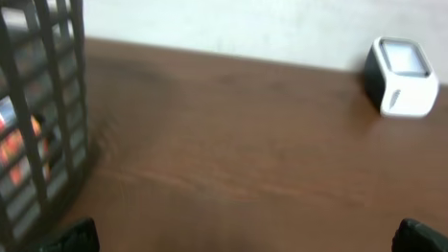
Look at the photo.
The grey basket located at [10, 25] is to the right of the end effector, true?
no

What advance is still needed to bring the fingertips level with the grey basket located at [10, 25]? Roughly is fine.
About 0.10 m.

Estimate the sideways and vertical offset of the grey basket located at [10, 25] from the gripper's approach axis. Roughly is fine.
Left 0.13 m; up 0.05 m.

